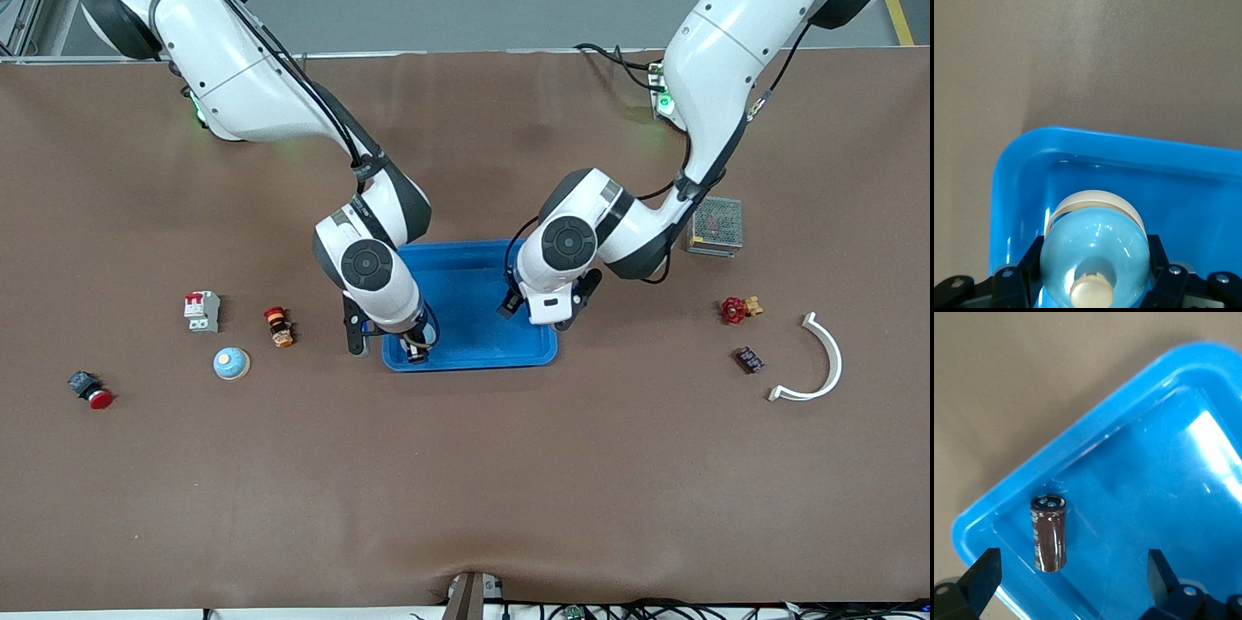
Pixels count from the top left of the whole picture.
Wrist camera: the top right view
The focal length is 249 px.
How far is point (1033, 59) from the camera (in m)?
0.15
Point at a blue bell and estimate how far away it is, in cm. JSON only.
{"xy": [1096, 237], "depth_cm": 11.4}
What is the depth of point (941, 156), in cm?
16.6
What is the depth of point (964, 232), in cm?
17.8
